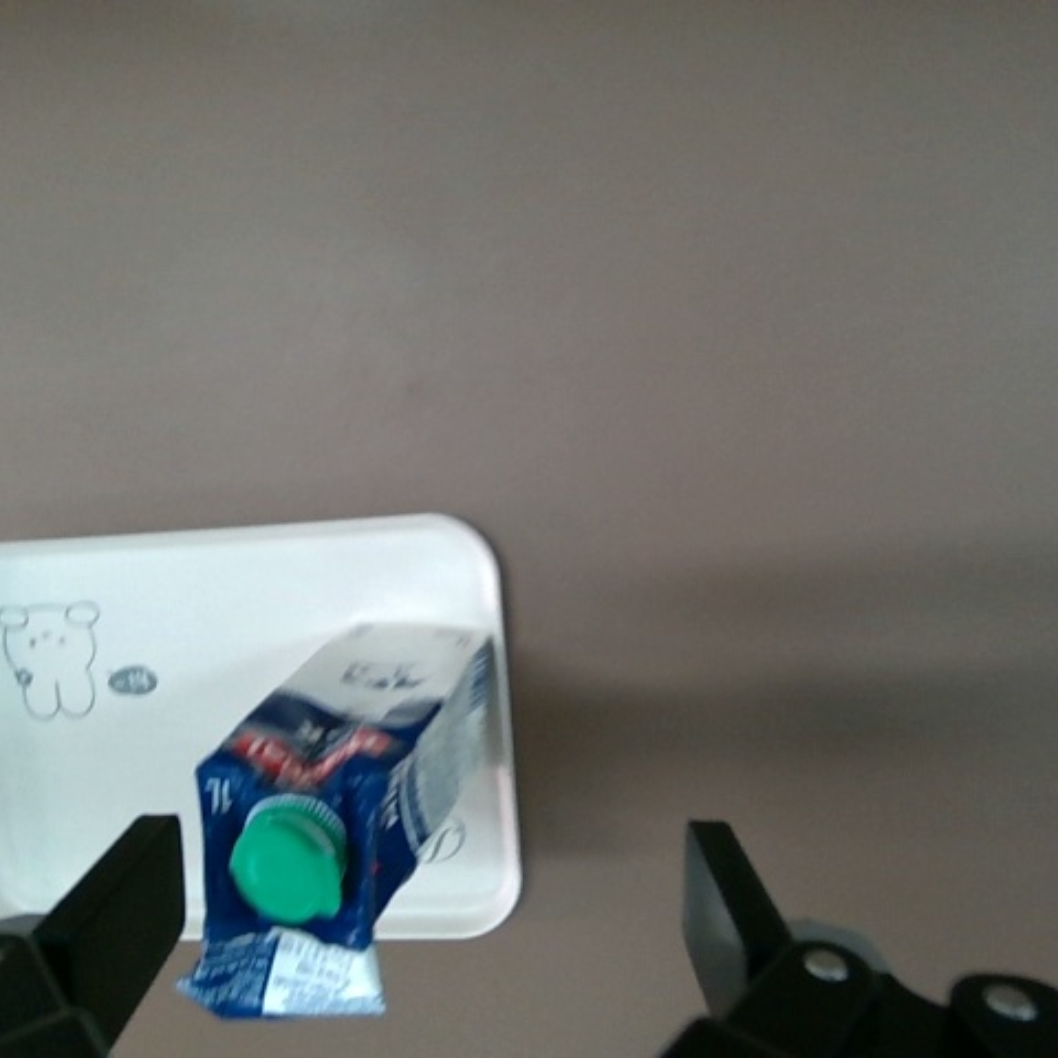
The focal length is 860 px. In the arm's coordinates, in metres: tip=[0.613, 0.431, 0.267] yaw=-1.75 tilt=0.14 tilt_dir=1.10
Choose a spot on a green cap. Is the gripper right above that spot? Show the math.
Green cap: at (289, 849)
Where the gripper would land: (545, 611)
Error right in the picture ≈ -0.057 m
Error up in the picture ≈ -0.035 m
Picture right, in the arm's axes = (cos(yaw), sin(yaw)) = (cos(-1.75), sin(-1.75)) = (-0.178, -0.984)
Picture up, in the arm's axes = (-sin(yaw), cos(yaw)) = (0.984, -0.178)
Move = error right * picture right + error up * picture up = -0.057 * (-0.178, -0.984) + (-0.035) * (0.984, -0.178) = (-0.024, 0.062) m
Target = tip + move = (0.613, 0.431) + (-0.024, 0.062) = (0.589, 0.493) m
Distance to move = sqrt((-0.024)^2 + 0.062^2) = 0.066 m
Lined up (within 0.02 m)? 0.066 >= 0.02, so no
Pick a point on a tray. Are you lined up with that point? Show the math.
Tray: at (173, 627)
Where the gripper would land: (545, 611)
Error right in the picture ≈ -0.197 m
Error up in the picture ≈ -0.009 m
Picture right, in the arm's axes = (cos(yaw), sin(yaw)) = (cos(-1.75), sin(-1.75)) = (-0.178, -0.984)
Picture up, in the arm's axes = (-sin(yaw), cos(yaw)) = (0.984, -0.178)
Move = error right * picture right + error up * picture up = -0.197 * (-0.178, -0.984) + (-0.009) * (0.984, -0.178) = (0.026, 0.195) m
Target = tip + move = (0.613, 0.431) + (0.026, 0.195) = (0.639, 0.626) m
Distance to move = sqrt(0.026^2 + 0.195^2) = 0.197 m
Lined up (within 0.02 m)? 0.197 >= 0.02, so no
